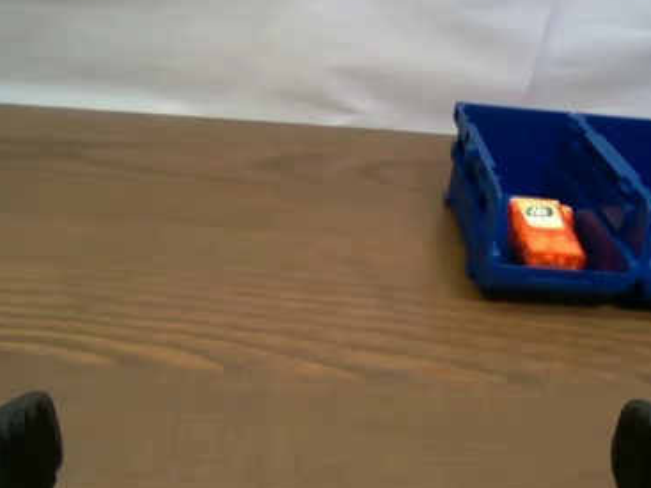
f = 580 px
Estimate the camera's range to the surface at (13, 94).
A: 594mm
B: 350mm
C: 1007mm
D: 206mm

A: 594mm

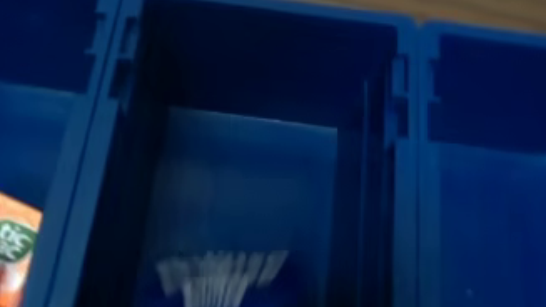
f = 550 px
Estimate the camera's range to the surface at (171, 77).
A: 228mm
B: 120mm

A: 228mm

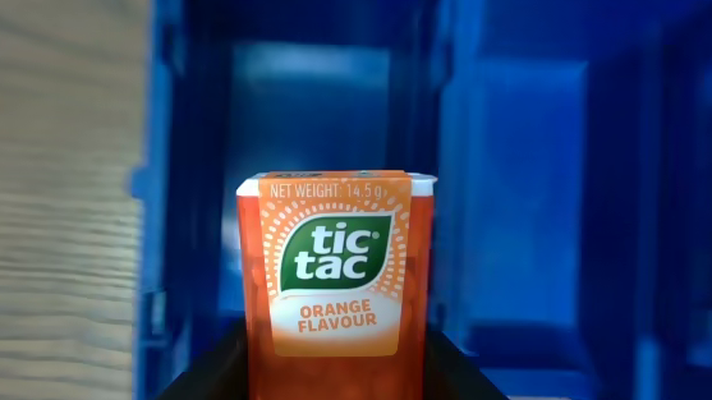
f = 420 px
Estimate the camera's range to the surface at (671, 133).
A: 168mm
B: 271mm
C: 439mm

A: 168mm

